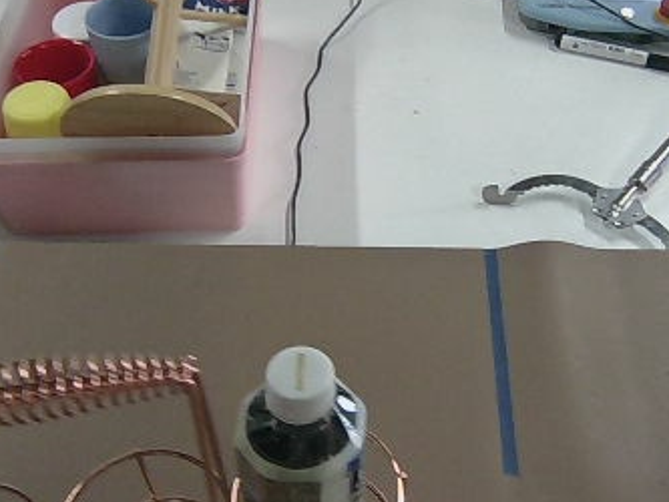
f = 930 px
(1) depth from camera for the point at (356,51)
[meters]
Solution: About 1.060 meters.
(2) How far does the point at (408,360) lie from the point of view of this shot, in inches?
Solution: 26.4 inches, roughly.
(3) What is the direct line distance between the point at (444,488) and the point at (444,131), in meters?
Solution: Looks like 0.460 meters.
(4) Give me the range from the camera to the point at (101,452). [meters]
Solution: About 0.633 meters.
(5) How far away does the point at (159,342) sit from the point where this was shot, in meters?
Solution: I'd say 0.688 meters.
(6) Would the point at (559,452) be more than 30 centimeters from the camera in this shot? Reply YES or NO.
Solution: YES
